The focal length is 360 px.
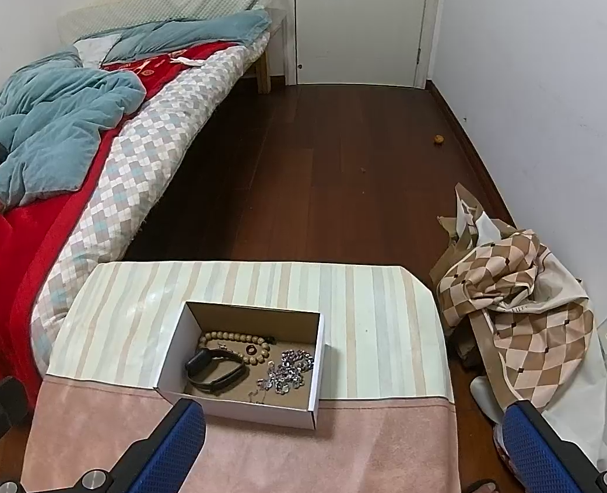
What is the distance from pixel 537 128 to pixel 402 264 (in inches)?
25.80

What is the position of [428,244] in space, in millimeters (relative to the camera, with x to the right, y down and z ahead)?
(431, -12, 1196)

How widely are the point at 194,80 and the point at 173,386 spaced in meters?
1.116

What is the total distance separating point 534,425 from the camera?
77mm

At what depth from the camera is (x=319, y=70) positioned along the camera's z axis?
7.261 ft

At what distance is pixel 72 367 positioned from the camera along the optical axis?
445 mm

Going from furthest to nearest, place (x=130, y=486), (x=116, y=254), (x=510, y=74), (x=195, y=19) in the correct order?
(x=195, y=19)
(x=510, y=74)
(x=116, y=254)
(x=130, y=486)

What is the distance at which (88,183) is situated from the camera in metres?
0.709

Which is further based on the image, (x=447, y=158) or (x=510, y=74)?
(x=447, y=158)

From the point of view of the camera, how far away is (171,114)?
967 millimetres

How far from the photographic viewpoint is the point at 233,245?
124.0 centimetres

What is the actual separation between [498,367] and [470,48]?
152.0 centimetres

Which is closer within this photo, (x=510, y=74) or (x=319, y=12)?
(x=510, y=74)

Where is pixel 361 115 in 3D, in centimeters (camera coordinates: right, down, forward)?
(30.1, -73.9, 191.0)

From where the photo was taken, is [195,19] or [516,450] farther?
[195,19]

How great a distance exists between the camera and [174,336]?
15.65 inches

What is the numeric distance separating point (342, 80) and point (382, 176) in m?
1.145

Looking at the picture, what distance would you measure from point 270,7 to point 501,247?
1.859 m

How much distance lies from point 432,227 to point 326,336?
3.037ft

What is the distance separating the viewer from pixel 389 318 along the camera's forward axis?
470 mm

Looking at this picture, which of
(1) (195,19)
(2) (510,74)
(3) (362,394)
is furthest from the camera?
(1) (195,19)

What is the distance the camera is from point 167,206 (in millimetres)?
1424

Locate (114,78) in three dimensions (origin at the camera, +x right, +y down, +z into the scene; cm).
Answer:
(-60.5, -54.4, 93.4)
